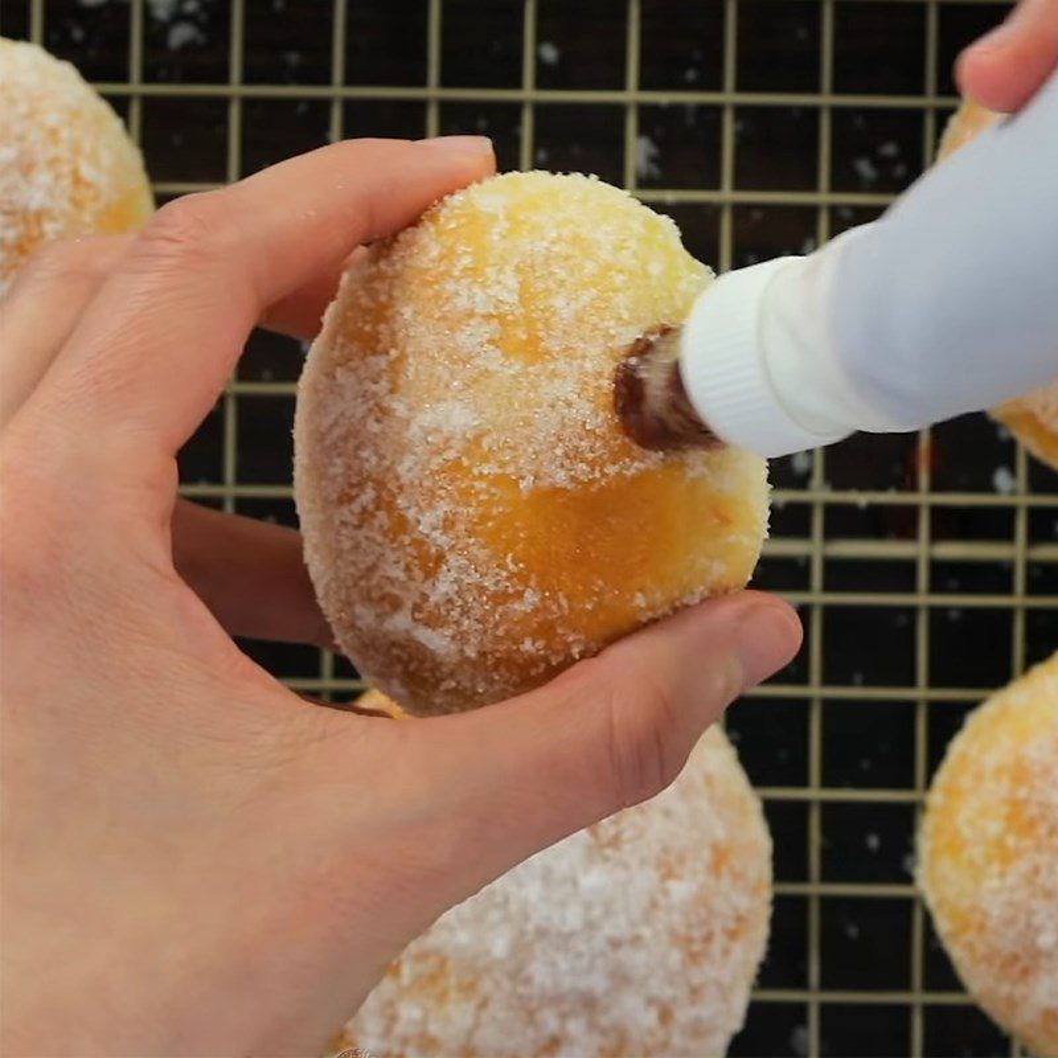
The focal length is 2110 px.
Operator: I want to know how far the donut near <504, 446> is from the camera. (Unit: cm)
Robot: 29.4 centimeters
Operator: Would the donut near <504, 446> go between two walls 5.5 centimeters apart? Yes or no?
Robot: No
